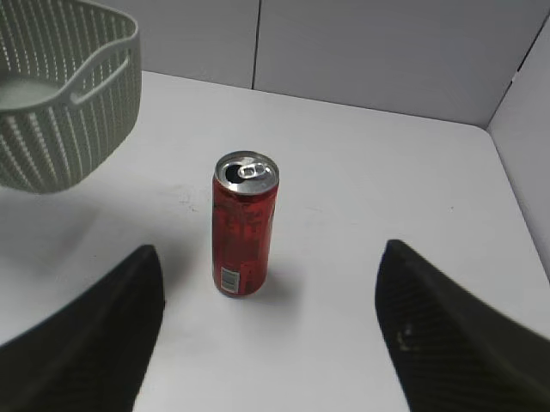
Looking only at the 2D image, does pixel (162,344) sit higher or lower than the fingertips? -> Lower.
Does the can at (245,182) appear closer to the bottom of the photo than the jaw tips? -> No.
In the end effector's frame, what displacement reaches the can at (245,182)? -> 1.8 centimeters left / 6.0 centimeters down / 20.9 centimeters forward.
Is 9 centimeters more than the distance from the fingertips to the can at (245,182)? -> No.
